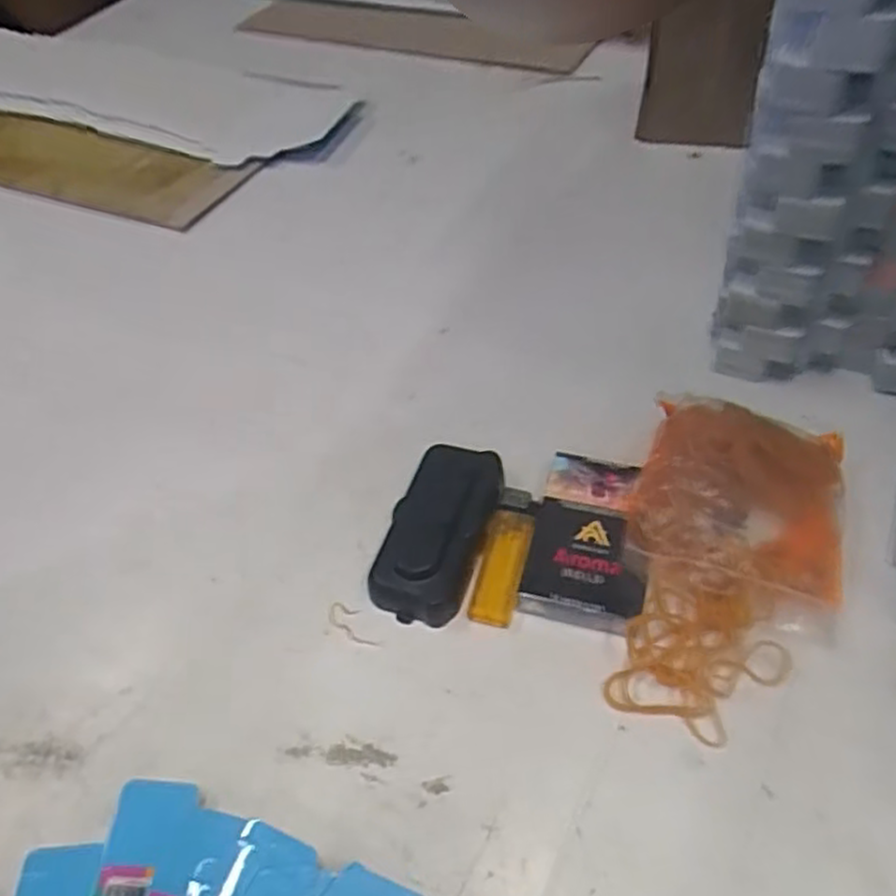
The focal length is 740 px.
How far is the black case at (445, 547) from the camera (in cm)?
41.6
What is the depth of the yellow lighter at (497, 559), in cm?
40.4
